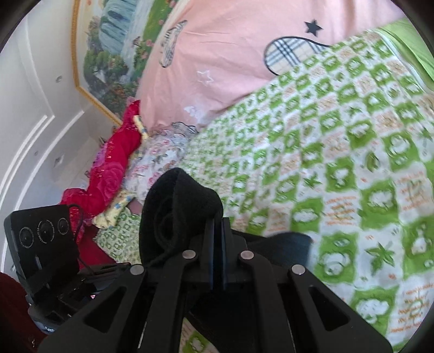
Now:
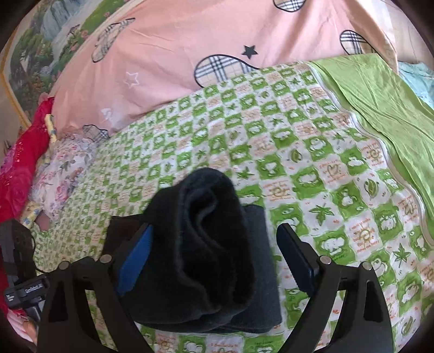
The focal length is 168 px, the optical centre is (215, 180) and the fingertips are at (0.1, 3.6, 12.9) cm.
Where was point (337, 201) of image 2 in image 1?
[406, 243]
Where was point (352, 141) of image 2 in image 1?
out of view
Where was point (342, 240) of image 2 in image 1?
[386, 306]
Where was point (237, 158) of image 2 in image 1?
[307, 160]
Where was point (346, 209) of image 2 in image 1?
[412, 259]
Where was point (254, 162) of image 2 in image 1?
[324, 167]
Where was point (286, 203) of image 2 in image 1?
[342, 231]
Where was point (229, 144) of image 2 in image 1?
[302, 141]
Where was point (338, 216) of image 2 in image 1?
[398, 270]
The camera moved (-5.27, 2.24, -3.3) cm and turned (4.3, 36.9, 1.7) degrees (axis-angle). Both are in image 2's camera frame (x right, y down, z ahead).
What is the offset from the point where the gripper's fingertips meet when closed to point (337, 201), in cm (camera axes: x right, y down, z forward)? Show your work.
Same point in image 1: (406, 243)
Lens distortion: too large to triangulate
Depth: about 14.3 cm
Right of the camera: about 12.9 cm
Down from the camera: about 2.3 cm
Offset = (right, down, depth) - fingertips = (12.9, 2.3, 14.3) - (0.1, 3.6, 12.9) = (12.8, -1.3, 1.4) cm
Between the fingers? no
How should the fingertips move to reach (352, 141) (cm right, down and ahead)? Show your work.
Same point in image 1: out of view, so can't triangulate
Depth: about 16.6 cm
Right of the camera: about 18.5 cm
Down from the camera: about -5.3 cm
Offset = (right, down, depth) - fingertips = (18.5, -5.3, 16.6) - (0.1, 3.6, 12.9) = (18.4, -8.9, 3.7) cm
Between the fingers? no
